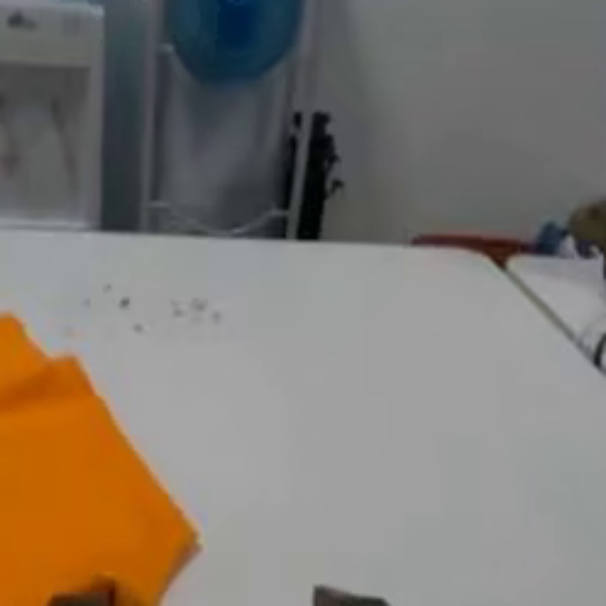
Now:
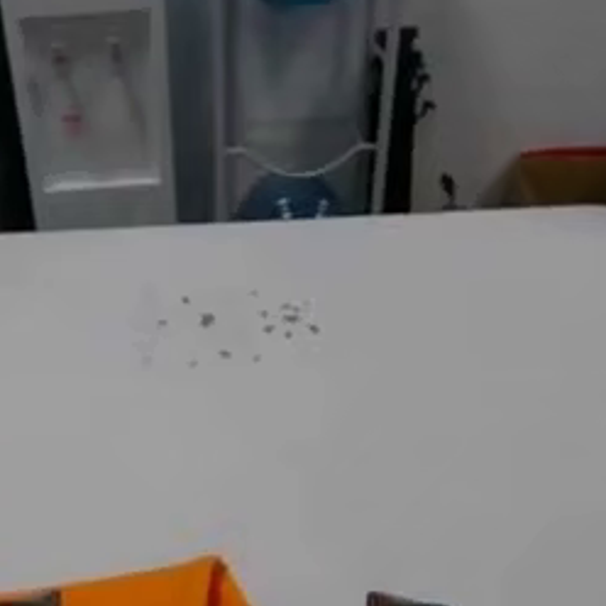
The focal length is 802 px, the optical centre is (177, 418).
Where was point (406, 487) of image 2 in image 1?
[284, 431]
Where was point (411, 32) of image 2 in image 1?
[324, 118]
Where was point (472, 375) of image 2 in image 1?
[346, 359]
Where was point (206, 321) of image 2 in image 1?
[124, 305]
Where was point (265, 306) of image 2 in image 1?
[177, 297]
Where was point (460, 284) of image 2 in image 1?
[343, 296]
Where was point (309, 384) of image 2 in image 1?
[209, 356]
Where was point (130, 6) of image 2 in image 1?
[71, 62]
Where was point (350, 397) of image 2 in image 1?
[244, 367]
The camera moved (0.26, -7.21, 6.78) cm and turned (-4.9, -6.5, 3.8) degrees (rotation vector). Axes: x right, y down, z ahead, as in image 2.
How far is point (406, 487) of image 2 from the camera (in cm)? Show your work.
Same point in image 1: (284, 431)
Lens distortion: small
Corrected for the turn = (284, 431) rotated by (4.9, 6.5, -3.8) degrees = (377, 351)
Parallax in y = 351 - 487 = -136 px
Pixels from centre = 351 - 418 = -67 px
Depth = (focal length * move down - pixels from centre * move ahead) / parallax = (802 * (-7.21) - (-67) * 6.78) / (-136) = (-5782.42 - (-454.26)) / (-136) = -5328.16 / (-136) = 39.2 cm
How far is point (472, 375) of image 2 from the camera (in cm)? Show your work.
Same point in image 1: (346, 359)
Lens distortion: small
Corrected for the turn = (346, 359) rotated by (4.9, 6.5, -3.8) degrees = (439, 272)
Parallax in y = 272 - 375 = -103 px
Pixels from centre = 272 - 418 = -146 px
Depth = (focal length * move down - pixels from centre * move ahead) / parallax = (802 * (-7.21) - (-146) * 6.78) / (-103) = (-5782.42 - (-989.88)) / (-103) = -4792.54 / (-103) = 46.5 cm
